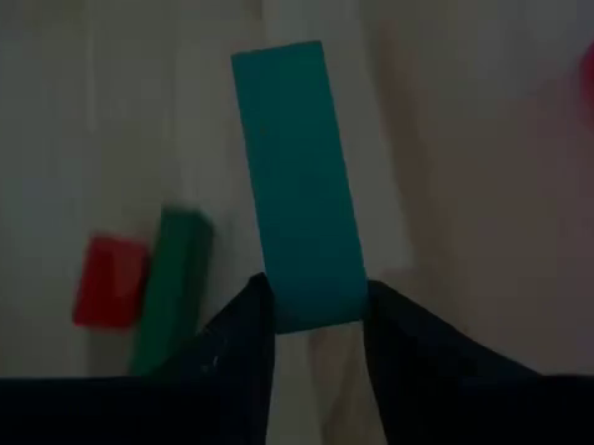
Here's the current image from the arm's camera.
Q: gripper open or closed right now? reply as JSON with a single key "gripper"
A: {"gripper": "open"}
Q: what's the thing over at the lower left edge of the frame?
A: It's a small red block, a bit out of focus.
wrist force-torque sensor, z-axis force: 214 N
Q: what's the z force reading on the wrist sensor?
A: 214 N
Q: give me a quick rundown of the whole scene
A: It's a dim wrist-camera view with dark gripper fingers at the bottom and a long teal block between them. A red block and a green bar lie to the left on a pale, wood-like surface. There's also a blurry red or pink object at the right edge.
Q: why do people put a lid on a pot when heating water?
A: The lid traps heat and steam so the water boils faster.
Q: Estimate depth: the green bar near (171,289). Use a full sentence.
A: The green bar near (171,289) has a depth from the camera of 5.6 inches.
